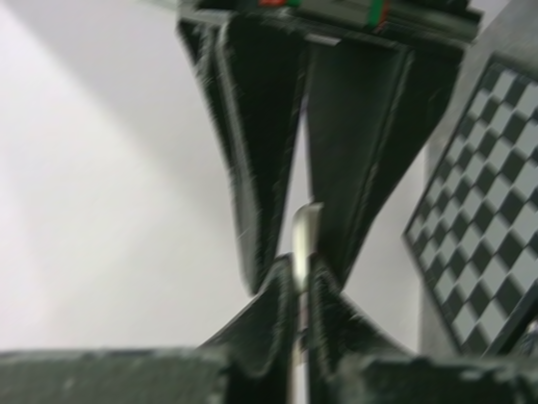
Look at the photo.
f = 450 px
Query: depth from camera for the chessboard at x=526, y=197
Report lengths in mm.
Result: 459
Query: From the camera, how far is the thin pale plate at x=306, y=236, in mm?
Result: 136
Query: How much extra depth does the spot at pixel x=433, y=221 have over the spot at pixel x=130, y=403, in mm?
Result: 618
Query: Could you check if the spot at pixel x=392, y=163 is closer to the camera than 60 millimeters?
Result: Nope.
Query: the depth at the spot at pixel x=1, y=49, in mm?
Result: 696
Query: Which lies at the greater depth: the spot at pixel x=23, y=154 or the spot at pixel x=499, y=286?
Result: spot at pixel x=23, y=154
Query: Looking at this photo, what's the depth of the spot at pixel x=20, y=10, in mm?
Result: 721
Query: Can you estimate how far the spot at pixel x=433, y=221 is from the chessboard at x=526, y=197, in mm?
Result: 197
